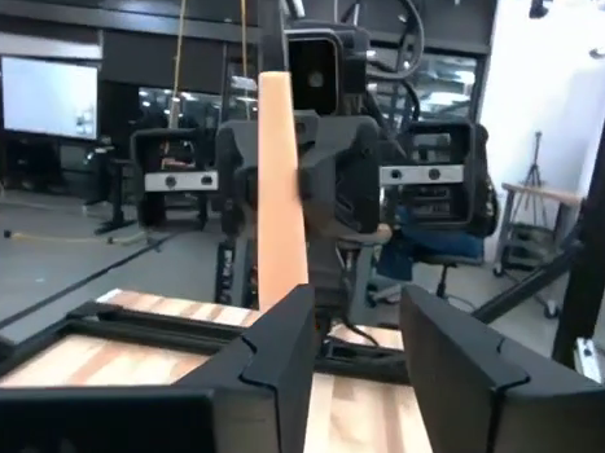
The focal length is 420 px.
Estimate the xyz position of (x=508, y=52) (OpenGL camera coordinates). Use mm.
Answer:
(2143, 1812, -4262)

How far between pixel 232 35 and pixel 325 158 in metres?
4.847

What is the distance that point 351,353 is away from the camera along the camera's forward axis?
639mm

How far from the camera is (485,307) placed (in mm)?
571

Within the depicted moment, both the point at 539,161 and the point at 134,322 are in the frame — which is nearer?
the point at 134,322

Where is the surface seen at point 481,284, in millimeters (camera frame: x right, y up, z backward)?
(1675, -540, -3847)

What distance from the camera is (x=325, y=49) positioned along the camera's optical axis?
227 mm

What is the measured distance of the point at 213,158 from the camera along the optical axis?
0.775 ft

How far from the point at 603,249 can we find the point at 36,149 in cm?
582.3

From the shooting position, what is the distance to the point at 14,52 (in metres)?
4.713

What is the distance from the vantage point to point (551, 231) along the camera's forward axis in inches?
156.09

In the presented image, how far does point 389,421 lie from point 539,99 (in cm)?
456.1

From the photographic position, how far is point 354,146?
194mm

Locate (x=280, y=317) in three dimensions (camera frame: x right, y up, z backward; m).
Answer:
(-0.004, -0.018, -0.084)

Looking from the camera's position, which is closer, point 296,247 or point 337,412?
point 296,247

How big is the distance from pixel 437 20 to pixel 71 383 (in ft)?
15.957

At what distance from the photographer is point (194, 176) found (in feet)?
0.747

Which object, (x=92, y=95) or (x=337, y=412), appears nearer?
(x=337, y=412)

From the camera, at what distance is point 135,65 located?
182.25 inches

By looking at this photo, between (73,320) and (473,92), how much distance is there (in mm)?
4736

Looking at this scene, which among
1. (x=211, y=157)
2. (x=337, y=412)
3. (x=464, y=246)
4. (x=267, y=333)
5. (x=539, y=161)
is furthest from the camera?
(x=539, y=161)

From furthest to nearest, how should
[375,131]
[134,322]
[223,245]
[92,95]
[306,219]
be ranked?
[92,95] → [223,245] → [134,322] → [375,131] → [306,219]

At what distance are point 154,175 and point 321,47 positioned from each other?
11.3 centimetres
